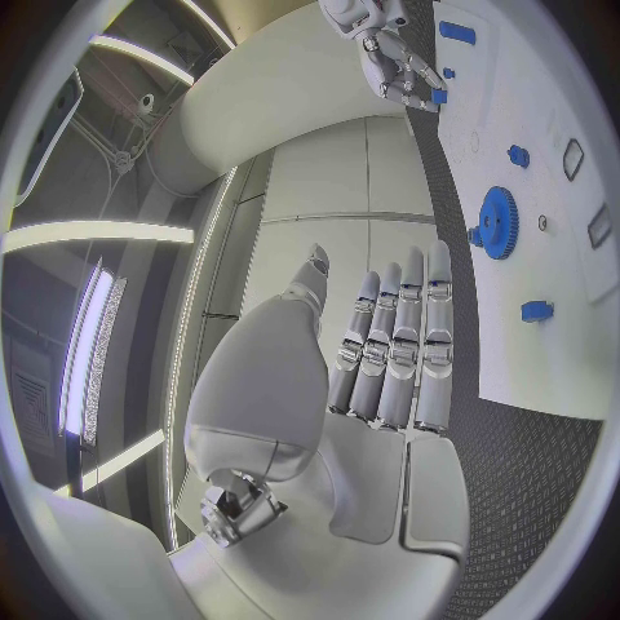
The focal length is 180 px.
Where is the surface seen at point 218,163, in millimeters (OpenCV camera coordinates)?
(-780, -984, 1137)

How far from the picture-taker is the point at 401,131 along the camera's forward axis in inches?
35.95

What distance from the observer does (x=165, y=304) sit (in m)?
1.350

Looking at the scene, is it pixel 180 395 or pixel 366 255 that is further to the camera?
pixel 180 395

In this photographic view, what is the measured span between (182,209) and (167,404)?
1.512 metres

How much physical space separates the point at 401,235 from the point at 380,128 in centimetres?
74.9

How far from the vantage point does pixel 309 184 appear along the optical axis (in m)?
1.072

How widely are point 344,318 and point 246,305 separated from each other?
641 millimetres

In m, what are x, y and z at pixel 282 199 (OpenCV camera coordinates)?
(-0.217, -0.629, 1.127)

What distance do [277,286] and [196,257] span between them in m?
0.831

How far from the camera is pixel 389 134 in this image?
36.91 inches

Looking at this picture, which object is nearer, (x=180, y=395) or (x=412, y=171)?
(x=412, y=171)

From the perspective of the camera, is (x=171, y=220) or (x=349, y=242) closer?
(x=349, y=242)

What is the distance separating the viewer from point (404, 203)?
86.8 cm

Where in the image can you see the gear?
[494,221]

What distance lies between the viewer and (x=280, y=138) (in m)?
1.036

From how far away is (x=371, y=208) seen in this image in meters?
0.925

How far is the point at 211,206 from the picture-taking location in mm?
1309
